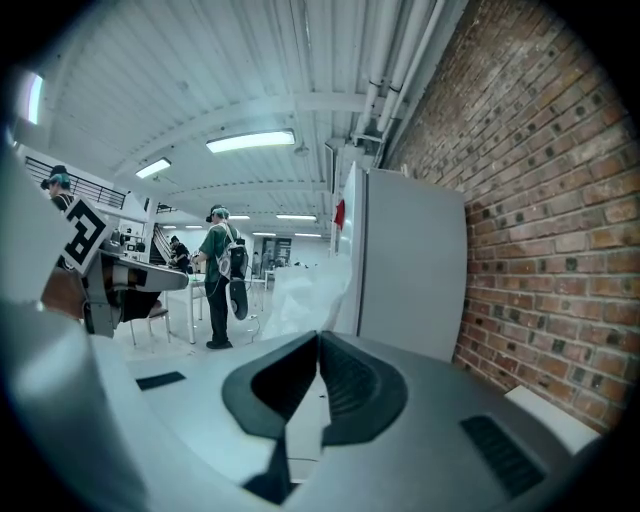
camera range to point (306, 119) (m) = 1.51
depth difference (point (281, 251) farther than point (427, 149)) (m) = 3.00
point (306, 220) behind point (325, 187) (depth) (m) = 0.70
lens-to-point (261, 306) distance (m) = 3.25
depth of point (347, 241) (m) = 0.60
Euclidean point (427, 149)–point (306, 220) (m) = 3.19
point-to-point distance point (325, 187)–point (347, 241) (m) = 2.90
